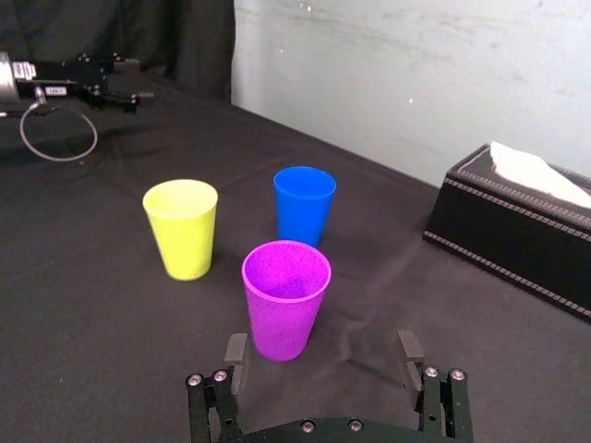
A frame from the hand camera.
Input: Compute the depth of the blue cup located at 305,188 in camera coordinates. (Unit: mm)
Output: ~406 mm
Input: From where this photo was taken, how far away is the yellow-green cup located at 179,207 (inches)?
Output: ~13.9 in
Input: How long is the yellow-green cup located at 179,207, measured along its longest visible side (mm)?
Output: ~93 mm
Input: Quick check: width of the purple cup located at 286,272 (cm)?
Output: ~5.5 cm
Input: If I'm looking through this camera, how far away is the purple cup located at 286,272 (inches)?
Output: ~11.8 in
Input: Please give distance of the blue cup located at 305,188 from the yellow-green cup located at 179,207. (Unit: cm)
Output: ~13.6 cm
